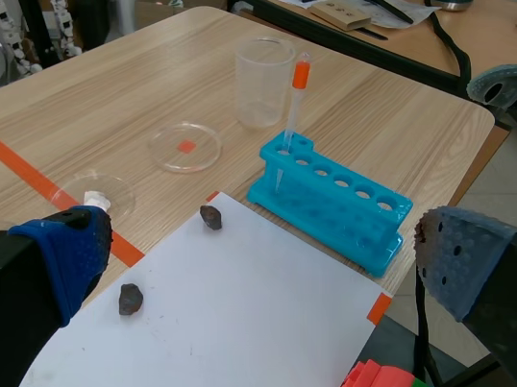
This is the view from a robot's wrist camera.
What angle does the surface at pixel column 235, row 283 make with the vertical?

89°

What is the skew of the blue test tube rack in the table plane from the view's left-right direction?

35°

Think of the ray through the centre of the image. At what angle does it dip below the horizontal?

44°

